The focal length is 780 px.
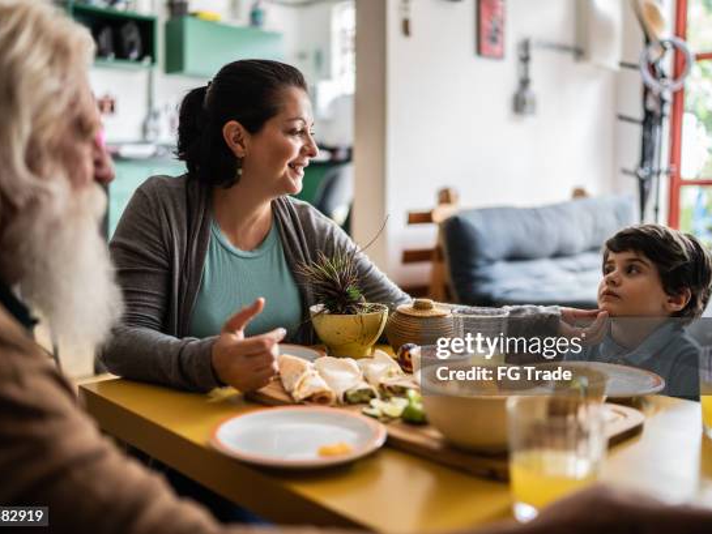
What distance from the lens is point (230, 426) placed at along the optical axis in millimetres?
1049

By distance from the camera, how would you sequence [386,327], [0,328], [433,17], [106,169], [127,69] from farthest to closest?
1. [127,69]
2. [433,17]
3. [386,327]
4. [106,169]
5. [0,328]

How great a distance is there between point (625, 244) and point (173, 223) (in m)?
0.93

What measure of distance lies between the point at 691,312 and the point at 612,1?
11.4 feet

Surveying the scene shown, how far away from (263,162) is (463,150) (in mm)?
2319

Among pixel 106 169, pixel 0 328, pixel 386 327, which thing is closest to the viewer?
pixel 0 328

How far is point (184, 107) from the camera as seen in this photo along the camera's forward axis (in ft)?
5.95

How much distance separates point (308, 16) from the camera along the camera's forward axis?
23.3 feet

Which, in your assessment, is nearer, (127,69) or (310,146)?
(310,146)

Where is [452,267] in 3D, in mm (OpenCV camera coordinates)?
(389, 0, 3133)

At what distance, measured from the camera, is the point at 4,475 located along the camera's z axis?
0.65 meters

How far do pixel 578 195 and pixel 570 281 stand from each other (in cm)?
108

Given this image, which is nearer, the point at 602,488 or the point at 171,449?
the point at 602,488

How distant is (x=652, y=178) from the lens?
180 inches

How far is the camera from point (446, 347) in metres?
1.15

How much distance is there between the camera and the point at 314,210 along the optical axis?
72.2 inches

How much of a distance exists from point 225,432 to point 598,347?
0.83 metres

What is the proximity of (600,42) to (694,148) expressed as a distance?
97cm

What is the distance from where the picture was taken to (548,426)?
812mm

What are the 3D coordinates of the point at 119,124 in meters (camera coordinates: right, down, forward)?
(-1.88, -1.13, 6.17)

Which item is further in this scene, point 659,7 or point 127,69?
point 127,69

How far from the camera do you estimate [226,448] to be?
97 centimetres

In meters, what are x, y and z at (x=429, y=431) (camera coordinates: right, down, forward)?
(0.10, 0.22, 1.03)
